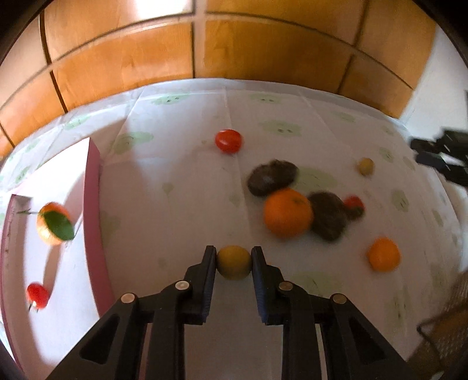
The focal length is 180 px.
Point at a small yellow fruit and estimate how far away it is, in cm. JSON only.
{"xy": [366, 167], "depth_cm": 19.6}
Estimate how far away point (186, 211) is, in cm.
15.0
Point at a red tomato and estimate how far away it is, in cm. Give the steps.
Location: (228, 141)
Opposite edges: (214, 139), (242, 143)
Span in pixels = sqrt((242 - 214)^2 + (143 - 139)^2) = 28 px
True span ≈ 3.0 cm
Distance from the camera = focal length * true span / span in pixels = 180 * 3.0 / 28 = 19.3 cm
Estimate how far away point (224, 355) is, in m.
0.092
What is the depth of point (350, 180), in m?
0.195
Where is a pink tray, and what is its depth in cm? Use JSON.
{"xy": [92, 205], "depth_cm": 12.7}
